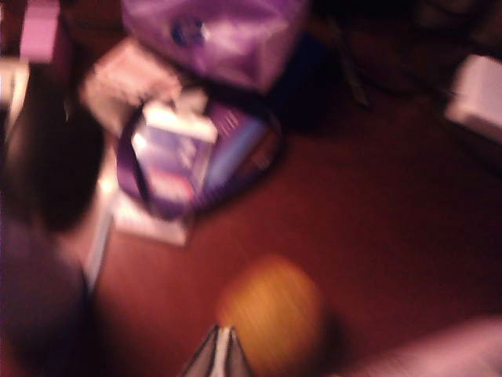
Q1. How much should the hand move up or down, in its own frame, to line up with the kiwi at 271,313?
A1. down: 96 millimetres

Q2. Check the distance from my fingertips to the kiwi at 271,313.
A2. 134 millimetres

